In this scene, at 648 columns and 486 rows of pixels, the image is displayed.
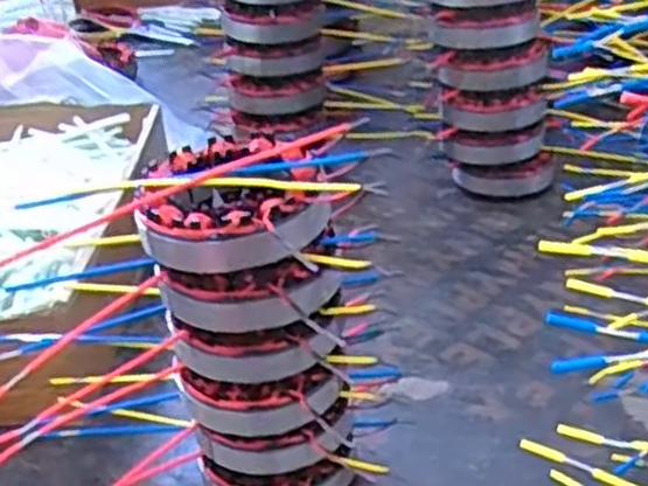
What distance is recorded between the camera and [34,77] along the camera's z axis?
29.83 inches

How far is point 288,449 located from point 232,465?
0.034 meters

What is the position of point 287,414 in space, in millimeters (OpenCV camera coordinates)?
(-18, 83, 438)

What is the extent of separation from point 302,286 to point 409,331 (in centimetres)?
22.8

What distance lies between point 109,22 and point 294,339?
876 millimetres

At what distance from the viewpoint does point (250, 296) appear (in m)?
0.399

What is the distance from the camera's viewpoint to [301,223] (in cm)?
39.0

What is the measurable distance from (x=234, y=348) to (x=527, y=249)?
0.349 m

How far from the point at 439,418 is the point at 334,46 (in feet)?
1.195

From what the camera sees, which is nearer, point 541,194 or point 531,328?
point 531,328

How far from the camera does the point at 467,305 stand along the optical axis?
643 mm

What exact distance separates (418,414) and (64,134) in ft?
1.314

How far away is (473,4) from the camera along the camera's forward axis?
0.696 metres

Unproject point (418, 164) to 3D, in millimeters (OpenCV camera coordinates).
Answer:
(86, -72, 822)

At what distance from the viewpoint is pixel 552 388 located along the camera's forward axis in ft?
1.831

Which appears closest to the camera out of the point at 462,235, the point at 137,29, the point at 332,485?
the point at 332,485

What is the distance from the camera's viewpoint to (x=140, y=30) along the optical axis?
3.846 ft

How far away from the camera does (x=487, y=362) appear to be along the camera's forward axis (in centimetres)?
59.1

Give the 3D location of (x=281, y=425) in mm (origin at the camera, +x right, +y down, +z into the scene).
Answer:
(-21, 90, 442)

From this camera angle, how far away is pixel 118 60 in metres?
1.016

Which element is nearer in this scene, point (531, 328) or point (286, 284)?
point (286, 284)

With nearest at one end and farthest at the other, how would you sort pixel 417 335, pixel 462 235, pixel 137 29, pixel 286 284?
pixel 286 284
pixel 417 335
pixel 462 235
pixel 137 29

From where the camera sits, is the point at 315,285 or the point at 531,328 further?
the point at 531,328
